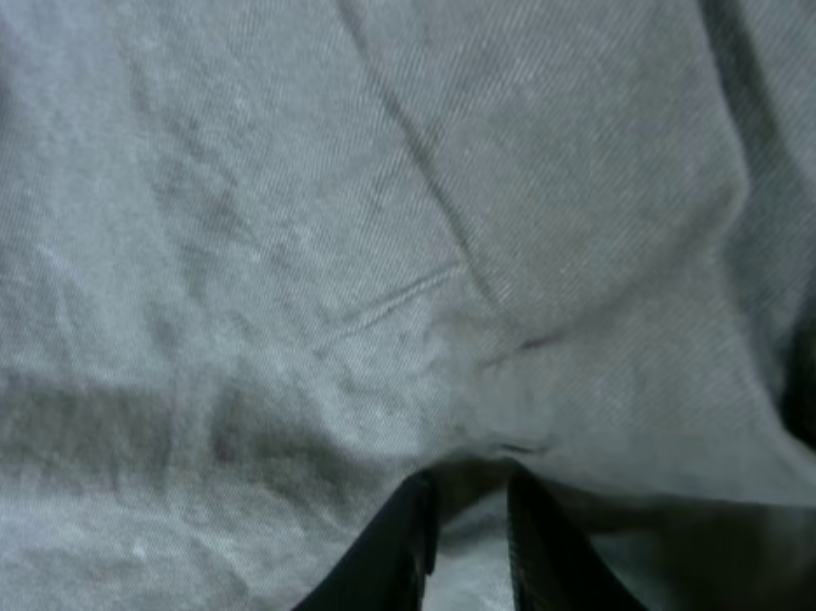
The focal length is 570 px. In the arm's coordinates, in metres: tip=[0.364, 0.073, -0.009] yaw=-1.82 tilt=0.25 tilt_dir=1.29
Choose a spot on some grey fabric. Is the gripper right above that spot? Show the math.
Grey fabric: at (360, 233)
Going straight down, the gripper lands at: (482, 475)
Offset right in the image ≈ -0.022 m
Offset up in the image ≈ 0.041 m
Image right, in the arm's axes = (cos(yaw), sin(yaw)) = (cos(-1.82), sin(-1.82)) = (-0.247, -0.969)
Image up, in the arm's axes = (-sin(yaw), cos(yaw)) = (0.969, -0.247)
Move = offset right × image right + offset up × image up = -0.022 × (-0.247, -0.969) + 0.041 × (0.969, -0.247) = (0.045, 0.011) m
Goal = tip + move = (0.364, 0.073) + (0.045, 0.011) = (0.409, 0.084) m
Length of the move = √(0.045² + 0.011²) = 0.046 m
Lined up (within 0.02 m)? 0.046 ≥ 0.02, so no
